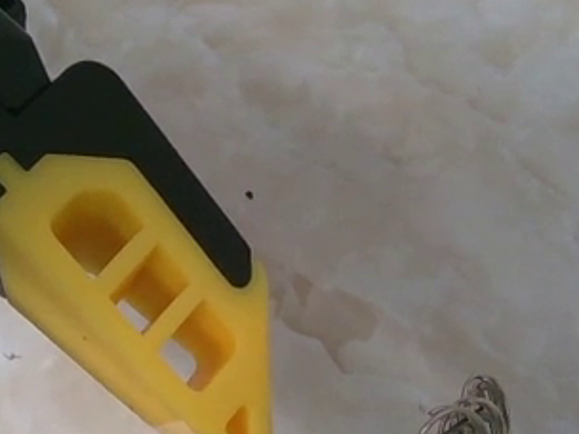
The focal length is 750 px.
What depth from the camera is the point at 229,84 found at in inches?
13.98

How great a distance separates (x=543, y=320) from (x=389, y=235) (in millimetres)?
67

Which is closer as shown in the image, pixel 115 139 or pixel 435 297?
pixel 115 139

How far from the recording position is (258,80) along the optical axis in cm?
35.5

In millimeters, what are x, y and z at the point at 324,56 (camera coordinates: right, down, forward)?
(16, -73, 358)

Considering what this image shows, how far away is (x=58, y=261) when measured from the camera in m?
0.097

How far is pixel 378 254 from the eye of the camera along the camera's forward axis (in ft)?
0.988

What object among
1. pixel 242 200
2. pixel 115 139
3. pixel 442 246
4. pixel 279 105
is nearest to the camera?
pixel 115 139

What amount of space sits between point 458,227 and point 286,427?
0.105 meters

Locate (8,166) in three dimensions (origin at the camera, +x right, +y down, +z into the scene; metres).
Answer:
(-0.036, -0.006, 0.095)

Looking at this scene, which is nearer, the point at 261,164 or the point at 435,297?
the point at 435,297

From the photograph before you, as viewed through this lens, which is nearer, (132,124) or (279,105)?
(132,124)

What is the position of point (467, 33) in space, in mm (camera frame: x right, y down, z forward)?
(80, -82, 357)

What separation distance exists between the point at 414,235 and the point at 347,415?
80 millimetres

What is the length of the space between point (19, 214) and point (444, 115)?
26.3cm

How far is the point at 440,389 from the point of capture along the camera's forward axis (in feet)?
0.884

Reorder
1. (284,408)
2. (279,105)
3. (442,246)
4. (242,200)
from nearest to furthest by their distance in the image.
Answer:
(284,408) → (442,246) → (242,200) → (279,105)

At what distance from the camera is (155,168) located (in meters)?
0.106

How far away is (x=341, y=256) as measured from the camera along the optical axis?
302 mm

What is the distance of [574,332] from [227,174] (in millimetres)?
153

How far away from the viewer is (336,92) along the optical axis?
0.347 meters

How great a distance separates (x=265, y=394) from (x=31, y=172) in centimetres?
4.9

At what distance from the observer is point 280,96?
349 millimetres
